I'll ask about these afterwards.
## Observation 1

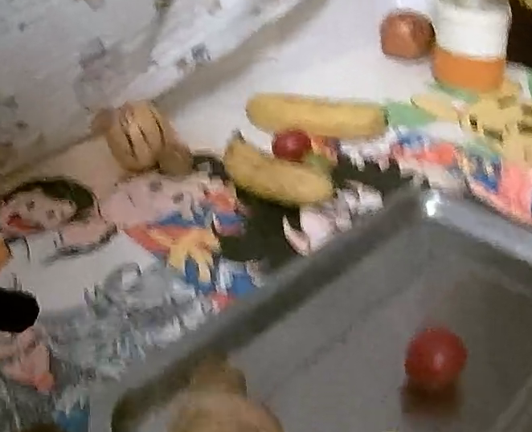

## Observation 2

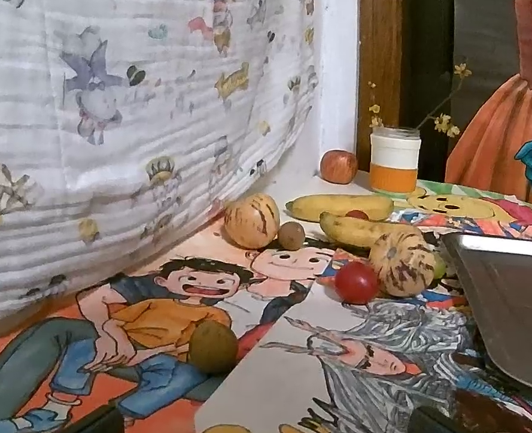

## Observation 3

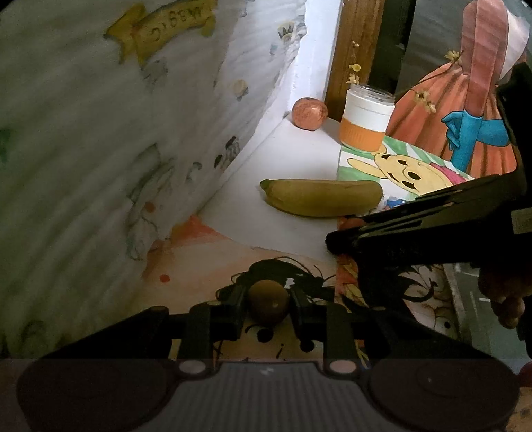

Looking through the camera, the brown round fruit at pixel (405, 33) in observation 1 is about 26.9 inches away.
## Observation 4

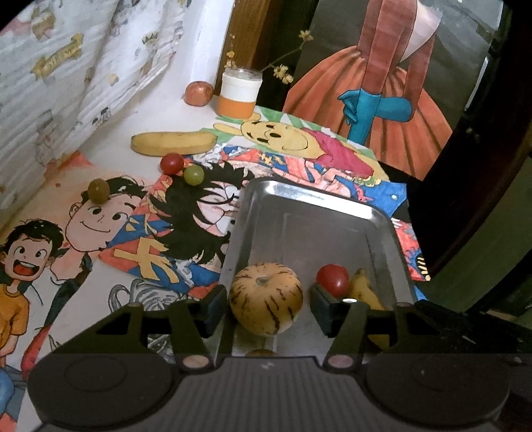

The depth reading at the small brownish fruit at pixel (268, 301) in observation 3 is 5.5 inches.
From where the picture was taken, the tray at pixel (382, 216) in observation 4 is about 12.8 inches away.
